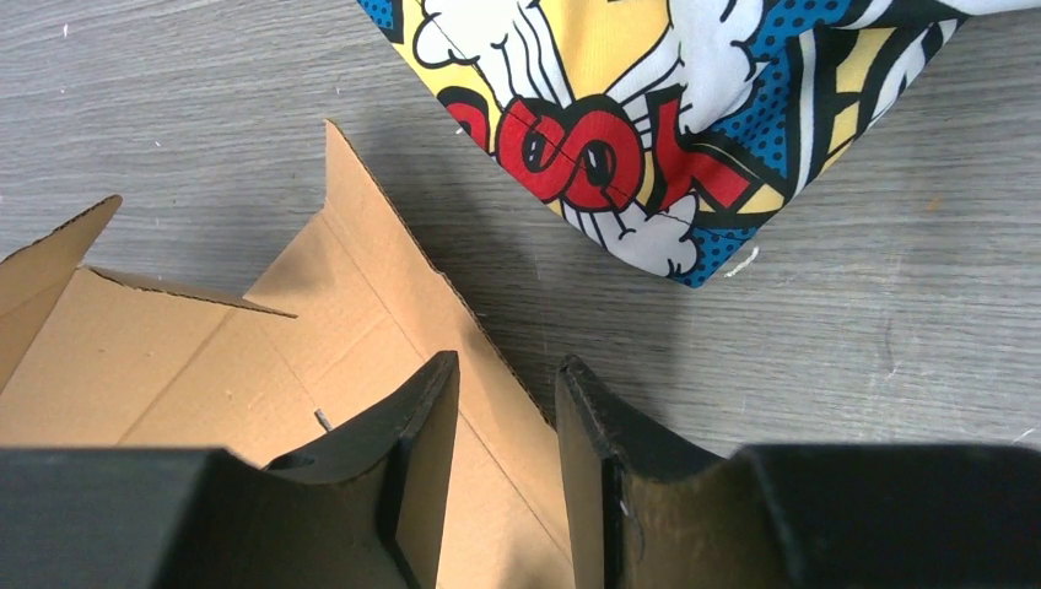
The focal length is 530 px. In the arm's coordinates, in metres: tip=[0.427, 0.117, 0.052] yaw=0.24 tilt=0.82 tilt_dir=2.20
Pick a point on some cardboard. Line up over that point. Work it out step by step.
Cardboard: pixel (377, 309)
Spot straight below the gripper: (547, 339)
Gap right in the picture ≈ -0.069 m
Gap up in the picture ≈ 0.007 m
Picture right, in the arm's axes = (cos(yaw), sin(yaw)) = (cos(0.24), sin(0.24)) = (0.971, 0.238)
Picture up, in the arm's axes = (-sin(yaw), cos(yaw)) = (-0.238, 0.971)
Move = gap right · picture right + gap up · picture up = -0.069 · (0.971, 0.238) + 0.007 · (-0.238, 0.971) = (-0.069, -0.010) m
Target = tip + move = (0.427, 0.117) + (-0.069, -0.010) = (0.358, 0.107) m
Length of the move = √((-0.069)² + (-0.010)²) = 0.070 m
Lined up before the move (within 0.02 m)? 0.070 ≥ 0.02, so no
